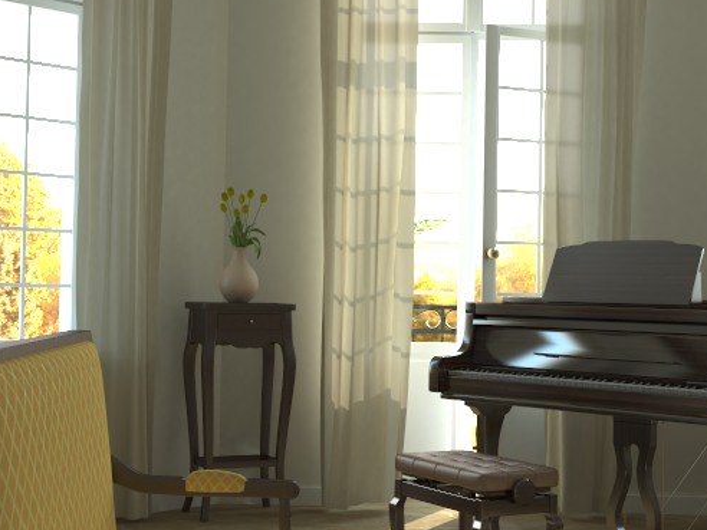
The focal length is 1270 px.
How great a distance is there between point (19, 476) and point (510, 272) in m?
5.17

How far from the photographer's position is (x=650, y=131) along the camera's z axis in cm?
714

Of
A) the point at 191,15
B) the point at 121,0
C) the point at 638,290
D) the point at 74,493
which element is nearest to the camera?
the point at 74,493

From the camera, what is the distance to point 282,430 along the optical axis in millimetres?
6695

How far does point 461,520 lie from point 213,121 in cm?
284

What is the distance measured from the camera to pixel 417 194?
7429mm

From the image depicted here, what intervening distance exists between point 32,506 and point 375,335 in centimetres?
469

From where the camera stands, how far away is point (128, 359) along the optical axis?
6.38m

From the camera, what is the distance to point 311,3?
23.3ft

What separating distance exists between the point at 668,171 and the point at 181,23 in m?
2.80

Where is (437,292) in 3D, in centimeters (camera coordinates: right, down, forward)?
(48, 16, 742)

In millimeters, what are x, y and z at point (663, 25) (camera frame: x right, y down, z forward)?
(1714, -1332, 7155)

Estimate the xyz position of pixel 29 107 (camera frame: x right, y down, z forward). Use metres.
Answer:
(-1.68, -0.82, 6.54)

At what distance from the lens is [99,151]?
6294 millimetres

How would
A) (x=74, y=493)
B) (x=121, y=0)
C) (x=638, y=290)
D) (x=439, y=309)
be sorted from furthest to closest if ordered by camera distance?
(x=439, y=309)
(x=121, y=0)
(x=638, y=290)
(x=74, y=493)

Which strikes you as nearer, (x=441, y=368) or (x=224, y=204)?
(x=441, y=368)

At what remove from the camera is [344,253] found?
6922 millimetres

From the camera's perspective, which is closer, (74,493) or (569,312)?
(74,493)

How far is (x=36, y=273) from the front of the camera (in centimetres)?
657

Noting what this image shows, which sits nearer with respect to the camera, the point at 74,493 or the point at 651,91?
the point at 74,493

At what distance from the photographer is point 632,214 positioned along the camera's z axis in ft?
23.4

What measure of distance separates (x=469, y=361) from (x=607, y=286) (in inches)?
29.3

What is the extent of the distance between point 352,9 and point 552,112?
48.1 inches
